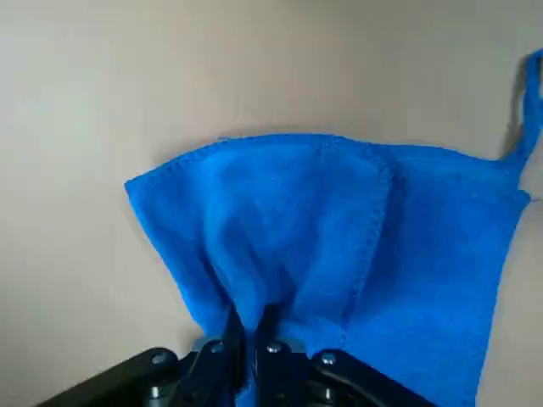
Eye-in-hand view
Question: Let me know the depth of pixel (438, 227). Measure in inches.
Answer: 6.5 inches.

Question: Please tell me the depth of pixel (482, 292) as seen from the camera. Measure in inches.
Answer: 6.4 inches.

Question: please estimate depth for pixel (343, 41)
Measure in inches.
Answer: 5.7 inches.

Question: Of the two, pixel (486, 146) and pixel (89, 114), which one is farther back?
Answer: Pixel (89, 114).

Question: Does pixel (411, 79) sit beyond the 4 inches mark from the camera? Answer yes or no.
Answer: Yes.

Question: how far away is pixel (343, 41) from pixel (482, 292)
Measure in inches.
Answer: 5.5 inches.

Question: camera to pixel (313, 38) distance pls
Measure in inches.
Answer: 5.8 inches.

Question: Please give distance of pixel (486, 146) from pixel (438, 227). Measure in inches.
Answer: 1.7 inches.

